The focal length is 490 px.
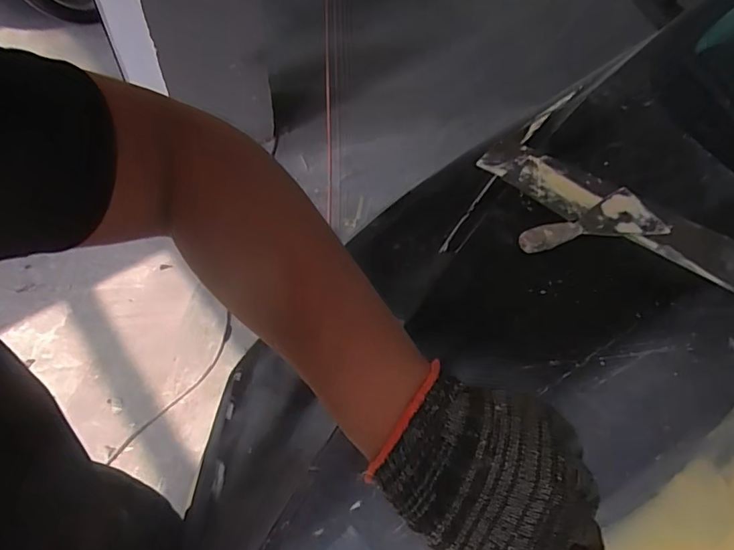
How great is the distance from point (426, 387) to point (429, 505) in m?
0.055

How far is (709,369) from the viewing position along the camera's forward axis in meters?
0.549

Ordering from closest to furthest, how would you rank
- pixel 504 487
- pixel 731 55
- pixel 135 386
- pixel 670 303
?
pixel 504 487 → pixel 670 303 → pixel 731 55 → pixel 135 386

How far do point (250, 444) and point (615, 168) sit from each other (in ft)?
2.114

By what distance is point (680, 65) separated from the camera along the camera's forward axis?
88.6 centimetres

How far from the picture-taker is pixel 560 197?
0.705 m

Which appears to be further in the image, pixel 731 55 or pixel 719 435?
pixel 731 55

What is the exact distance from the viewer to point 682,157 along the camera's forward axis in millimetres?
741

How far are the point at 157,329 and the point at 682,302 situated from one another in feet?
4.852

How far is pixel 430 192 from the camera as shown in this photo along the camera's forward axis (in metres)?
0.810

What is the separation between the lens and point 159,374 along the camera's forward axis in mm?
1497

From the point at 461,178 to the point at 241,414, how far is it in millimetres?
482

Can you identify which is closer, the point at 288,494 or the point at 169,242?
the point at 288,494

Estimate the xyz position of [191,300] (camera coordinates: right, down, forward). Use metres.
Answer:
(-0.594, 0.087, 1.666)

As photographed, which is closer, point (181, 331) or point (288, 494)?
point (288, 494)

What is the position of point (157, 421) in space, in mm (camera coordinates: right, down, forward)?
(-618, 433, 1447)

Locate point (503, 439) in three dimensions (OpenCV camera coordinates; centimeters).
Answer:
(6.5, 7.9, 23.5)

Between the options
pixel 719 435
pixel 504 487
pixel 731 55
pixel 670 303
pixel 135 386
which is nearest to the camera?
pixel 504 487

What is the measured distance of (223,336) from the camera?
1584 mm

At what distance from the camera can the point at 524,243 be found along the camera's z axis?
629 mm

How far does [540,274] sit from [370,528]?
357 millimetres

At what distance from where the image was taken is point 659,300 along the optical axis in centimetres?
59.7

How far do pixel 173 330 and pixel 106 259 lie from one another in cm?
37.7
